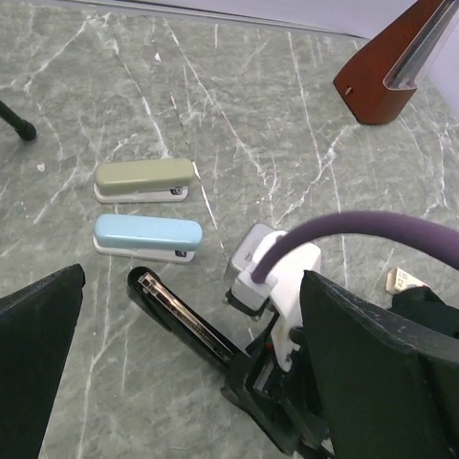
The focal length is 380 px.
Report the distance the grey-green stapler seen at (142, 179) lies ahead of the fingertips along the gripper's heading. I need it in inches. 8.1 in from the fingertips.
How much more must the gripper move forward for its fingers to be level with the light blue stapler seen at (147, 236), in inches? The light blue stapler seen at (147, 236): 5.6 in.
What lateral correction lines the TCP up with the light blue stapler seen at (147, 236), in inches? 2.0 in to the left or so.
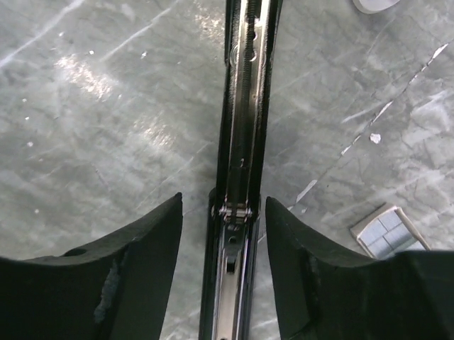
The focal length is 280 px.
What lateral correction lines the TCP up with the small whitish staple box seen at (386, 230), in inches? 4.0 in to the right or so.
